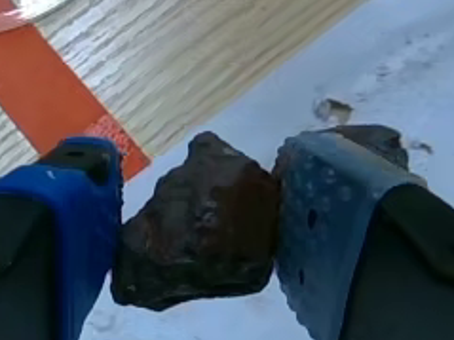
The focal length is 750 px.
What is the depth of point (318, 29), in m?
0.194
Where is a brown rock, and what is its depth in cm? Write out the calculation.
Position in the image: (202, 240)
Opposite edges: (187, 299), (216, 138)
Span in pixels = sqrt((216 - 187)^2 + (299 - 138)^2) = 164 px
Actual span: about 2.9 cm
Distance from the camera = focal length * actual span / span in pixels = 750 * 2.9 / 164 = 13.3 cm
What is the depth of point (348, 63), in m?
0.189
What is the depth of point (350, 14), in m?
0.195
